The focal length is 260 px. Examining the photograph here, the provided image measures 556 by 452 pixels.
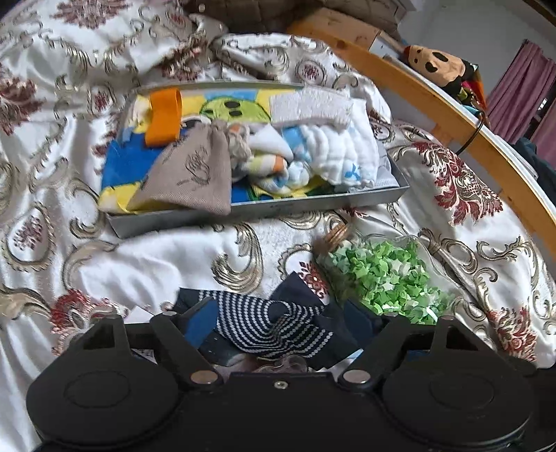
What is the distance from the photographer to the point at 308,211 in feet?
0.954

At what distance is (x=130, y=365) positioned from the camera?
0.057 meters

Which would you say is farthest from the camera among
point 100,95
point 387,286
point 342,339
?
point 100,95

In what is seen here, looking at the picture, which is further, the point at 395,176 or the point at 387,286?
the point at 395,176

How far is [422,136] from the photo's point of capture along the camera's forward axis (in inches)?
16.58

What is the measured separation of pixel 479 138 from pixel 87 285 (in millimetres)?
632

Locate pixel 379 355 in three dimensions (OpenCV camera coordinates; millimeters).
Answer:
(29, 35, 69)

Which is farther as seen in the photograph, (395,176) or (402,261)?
(395,176)

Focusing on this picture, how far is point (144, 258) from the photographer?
0.204 m

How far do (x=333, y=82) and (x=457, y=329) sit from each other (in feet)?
1.779

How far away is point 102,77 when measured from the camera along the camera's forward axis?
295 millimetres

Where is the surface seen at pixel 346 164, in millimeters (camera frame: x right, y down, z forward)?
(73, -85, 277)

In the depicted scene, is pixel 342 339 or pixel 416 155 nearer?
pixel 342 339

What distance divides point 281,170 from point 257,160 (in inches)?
1.12

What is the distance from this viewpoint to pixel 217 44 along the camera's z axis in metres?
0.494

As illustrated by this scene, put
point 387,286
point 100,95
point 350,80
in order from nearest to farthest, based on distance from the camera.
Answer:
point 387,286 < point 100,95 < point 350,80

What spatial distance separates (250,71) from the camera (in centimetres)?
49.5

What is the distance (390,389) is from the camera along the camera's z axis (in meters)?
0.052

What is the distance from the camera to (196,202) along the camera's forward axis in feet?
0.683

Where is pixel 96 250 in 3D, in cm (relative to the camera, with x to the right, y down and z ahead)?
(-16.8, 1.0, 19.1)

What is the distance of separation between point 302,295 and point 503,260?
347 mm

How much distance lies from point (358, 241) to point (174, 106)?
290mm

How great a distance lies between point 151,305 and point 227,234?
9.6cm
